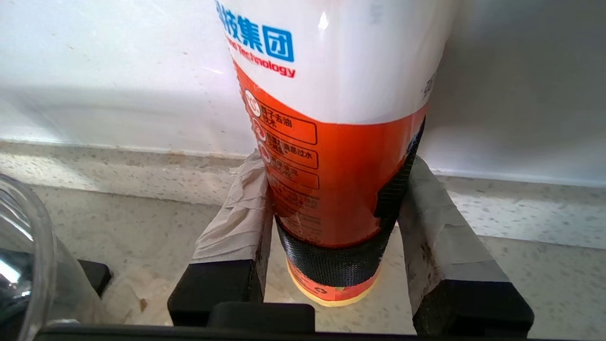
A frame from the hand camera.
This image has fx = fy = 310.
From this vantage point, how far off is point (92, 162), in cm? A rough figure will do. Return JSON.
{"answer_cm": 22}
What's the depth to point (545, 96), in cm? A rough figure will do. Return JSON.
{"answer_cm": 12}
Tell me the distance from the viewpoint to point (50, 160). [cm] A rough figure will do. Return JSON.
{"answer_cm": 23}
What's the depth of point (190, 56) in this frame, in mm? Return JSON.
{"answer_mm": 146}
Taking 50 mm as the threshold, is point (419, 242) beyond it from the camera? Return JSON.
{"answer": true}
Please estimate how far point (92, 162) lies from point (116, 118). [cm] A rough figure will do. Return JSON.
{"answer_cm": 5}
